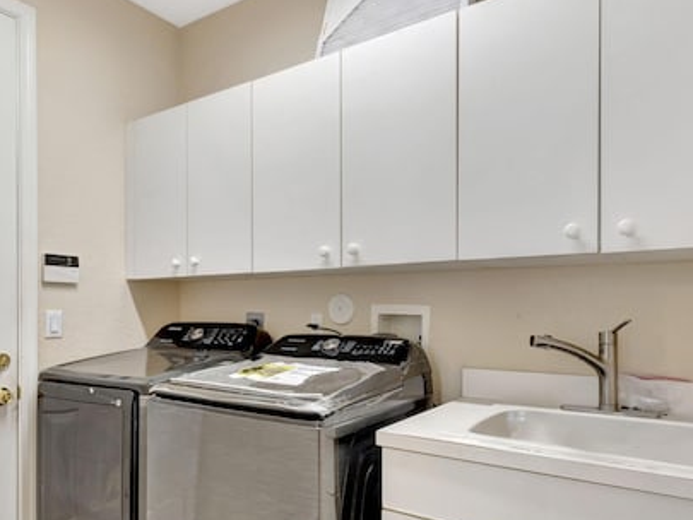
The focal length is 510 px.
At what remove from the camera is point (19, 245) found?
208 centimetres

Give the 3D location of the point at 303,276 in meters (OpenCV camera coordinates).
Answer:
(-0.19, 0.08, 2.25)

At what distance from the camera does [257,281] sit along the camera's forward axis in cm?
245

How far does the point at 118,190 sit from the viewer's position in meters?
2.50

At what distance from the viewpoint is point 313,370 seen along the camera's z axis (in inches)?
66.5

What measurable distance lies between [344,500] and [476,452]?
0.39 meters

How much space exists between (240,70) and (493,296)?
1.67 meters

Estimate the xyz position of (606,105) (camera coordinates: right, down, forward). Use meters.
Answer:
(0.67, -0.40, 1.37)

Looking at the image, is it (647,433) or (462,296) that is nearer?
(647,433)

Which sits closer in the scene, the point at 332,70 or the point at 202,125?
the point at 332,70

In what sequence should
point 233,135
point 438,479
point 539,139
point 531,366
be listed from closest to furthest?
point 438,479 → point 539,139 → point 531,366 → point 233,135

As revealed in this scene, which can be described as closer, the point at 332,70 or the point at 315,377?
the point at 315,377

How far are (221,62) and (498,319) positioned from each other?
1896mm

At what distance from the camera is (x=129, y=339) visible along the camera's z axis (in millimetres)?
2483

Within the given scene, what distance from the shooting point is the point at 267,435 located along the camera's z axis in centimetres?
137

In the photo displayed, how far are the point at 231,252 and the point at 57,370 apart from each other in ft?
2.83

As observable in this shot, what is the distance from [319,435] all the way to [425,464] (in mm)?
280

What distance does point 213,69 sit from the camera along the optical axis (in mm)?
2702

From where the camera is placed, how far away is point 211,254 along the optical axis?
2.16 m

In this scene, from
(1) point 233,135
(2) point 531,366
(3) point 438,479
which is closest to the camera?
(3) point 438,479

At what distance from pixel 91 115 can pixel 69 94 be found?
12cm

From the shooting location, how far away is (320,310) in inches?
88.1

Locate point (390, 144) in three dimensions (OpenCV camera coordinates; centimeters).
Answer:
(14, -38, 172)
